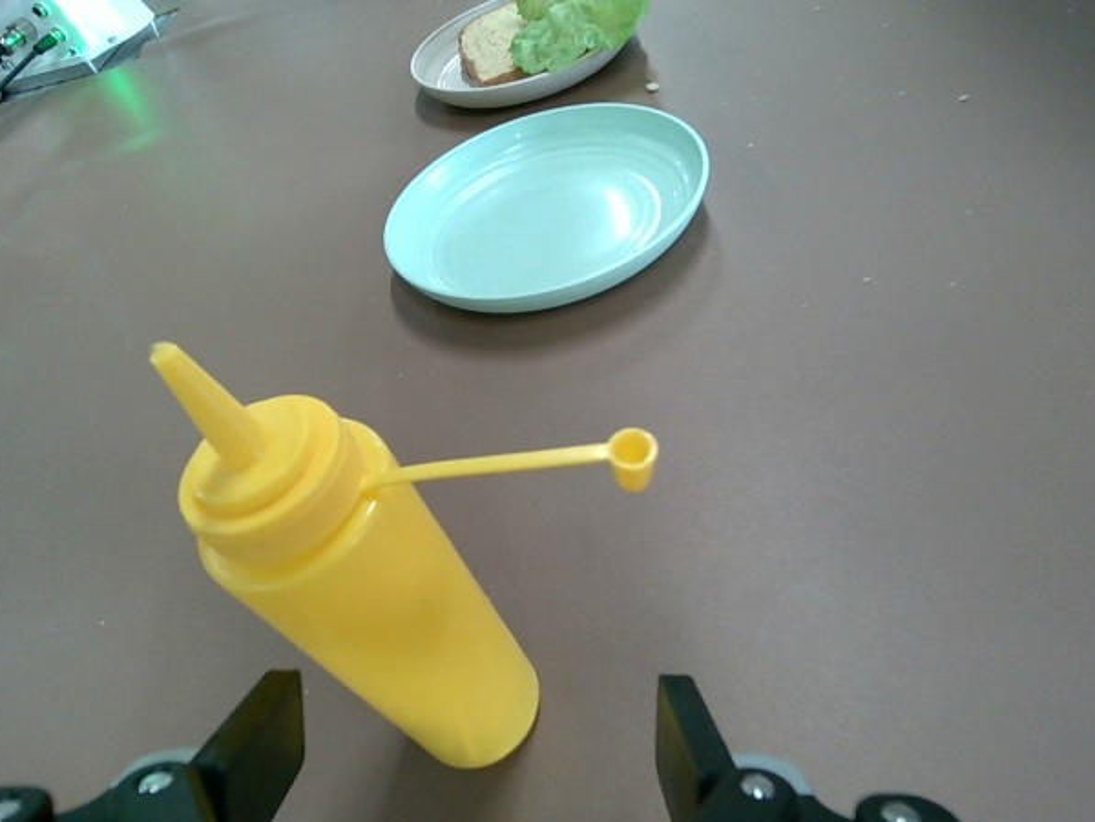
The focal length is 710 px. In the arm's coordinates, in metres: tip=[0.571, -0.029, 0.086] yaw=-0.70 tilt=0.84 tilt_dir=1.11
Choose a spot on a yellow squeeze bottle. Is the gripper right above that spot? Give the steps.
Yellow squeeze bottle: pixel (351, 567)
Going straight down, the gripper lands at: (569, 792)
Error right in the image ≈ -0.017 m
Error up in the image ≈ 0.016 m
Image right, in the arm's axes = (cos(yaw), sin(yaw)) = (cos(-0.70), sin(-0.70)) = (0.765, -0.644)
Image up, in the arm's axes = (-sin(yaw), cos(yaw)) = (0.644, 0.765)
Move = error right * image right + error up * image up = -0.017 * (0.765, -0.644) + 0.016 * (0.644, 0.765) = (-0.003, 0.023) m
New position = tip + move = (0.571, -0.029) + (-0.003, 0.023) = (0.568, -0.006) m
Length of the move = sqrt((-0.003)^2 + 0.023^2) = 0.023 m
Lined up (within 0.02 m)? 0.023 >= 0.02, so no
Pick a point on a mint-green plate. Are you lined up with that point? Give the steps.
Mint-green plate: pixel (553, 205)
Going straight down, the gripper lands at: (569, 792)
Error right in the image ≈ 0.007 m (measured parallel to the ground, though from here the point appears left of the landing spot)
Error up in the image ≈ 0.341 m
Image right, in the arm's axes = (cos(yaw), sin(yaw)) = (cos(-0.70), sin(-0.70)) = (0.765, -0.644)
Image up, in the arm's axes = (-sin(yaw), cos(yaw)) = (0.644, 0.765)
Move = error right * image right + error up * image up = 0.007 * (0.765, -0.644) + 0.341 * (0.644, 0.765) = (0.225, 0.256) m
New position = tip + move = (0.571, -0.029) + (0.225, 0.256) = (0.796, 0.227) m
Length of the move = sqrt(0.225^2 + 0.256^2) = 0.341 m
Lined up (within 0.02 m)? 0.341 >= 0.02, so no
